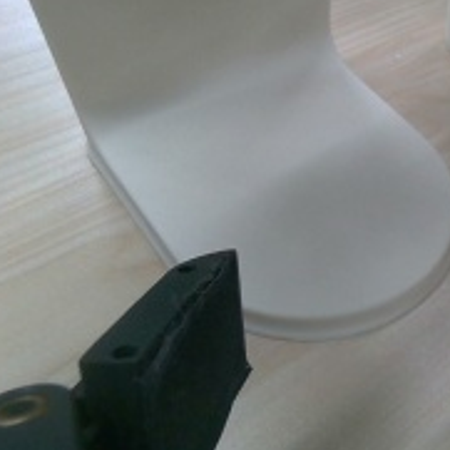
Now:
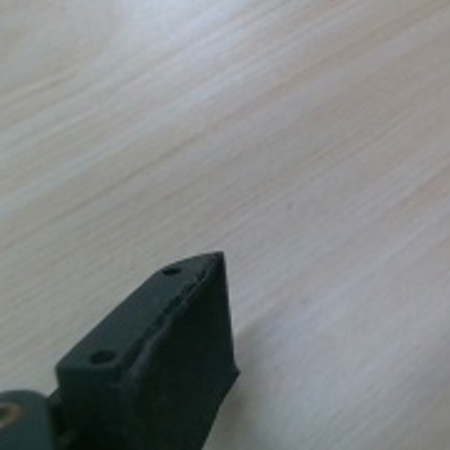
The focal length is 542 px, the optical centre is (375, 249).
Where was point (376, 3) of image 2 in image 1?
out of view
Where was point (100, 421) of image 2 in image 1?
on the gripper
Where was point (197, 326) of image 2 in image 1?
on the gripper
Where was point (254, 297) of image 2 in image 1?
out of view
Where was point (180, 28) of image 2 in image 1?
out of view
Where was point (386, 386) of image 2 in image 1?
out of view
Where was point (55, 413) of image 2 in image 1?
on the gripper
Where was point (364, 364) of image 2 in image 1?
out of view
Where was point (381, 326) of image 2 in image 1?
out of view
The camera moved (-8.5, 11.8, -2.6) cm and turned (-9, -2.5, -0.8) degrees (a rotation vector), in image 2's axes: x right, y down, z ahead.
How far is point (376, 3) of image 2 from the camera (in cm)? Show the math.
Same point in image 1: out of view, so can't triangulate
Estimated depth ≈ 17.1 cm
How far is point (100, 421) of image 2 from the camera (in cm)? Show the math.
Same point in image 1: it moves with the camera, so can't triangulate
Estimated depth ≈ 6.2 cm
